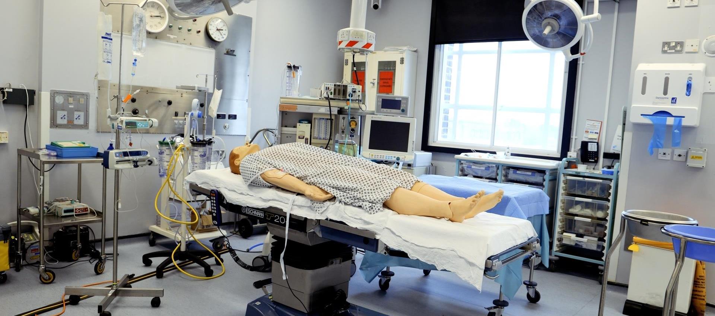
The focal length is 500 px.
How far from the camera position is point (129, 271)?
3.47 m

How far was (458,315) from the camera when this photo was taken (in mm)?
3037

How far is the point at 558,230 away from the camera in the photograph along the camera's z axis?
13.6ft

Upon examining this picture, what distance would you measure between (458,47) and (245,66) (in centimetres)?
238

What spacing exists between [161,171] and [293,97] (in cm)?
126

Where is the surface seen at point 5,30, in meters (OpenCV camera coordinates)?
(-2.41, -0.88, 3.45)

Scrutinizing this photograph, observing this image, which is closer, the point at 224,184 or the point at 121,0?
the point at 224,184

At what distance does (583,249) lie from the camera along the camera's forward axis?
13.7 ft

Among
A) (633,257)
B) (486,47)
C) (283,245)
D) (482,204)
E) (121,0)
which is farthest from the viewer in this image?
(486,47)

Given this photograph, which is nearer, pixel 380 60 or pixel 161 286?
pixel 161 286

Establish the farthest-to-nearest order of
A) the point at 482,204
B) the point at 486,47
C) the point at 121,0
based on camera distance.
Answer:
the point at 486,47, the point at 121,0, the point at 482,204

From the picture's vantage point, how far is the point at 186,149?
361 centimetres

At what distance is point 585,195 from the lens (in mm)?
4125

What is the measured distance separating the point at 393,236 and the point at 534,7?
81.1 inches

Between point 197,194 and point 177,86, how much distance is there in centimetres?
165

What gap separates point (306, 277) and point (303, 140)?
1.47 m

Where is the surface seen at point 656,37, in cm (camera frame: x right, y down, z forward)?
(207, -83, 347)

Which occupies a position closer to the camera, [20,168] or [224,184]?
[224,184]

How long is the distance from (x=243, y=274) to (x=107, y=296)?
100 centimetres

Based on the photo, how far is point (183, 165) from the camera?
12.1 ft

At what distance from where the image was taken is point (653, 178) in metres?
3.54

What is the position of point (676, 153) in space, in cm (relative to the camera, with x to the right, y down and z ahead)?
(218, -3, 342)

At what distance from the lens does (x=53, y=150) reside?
3240mm
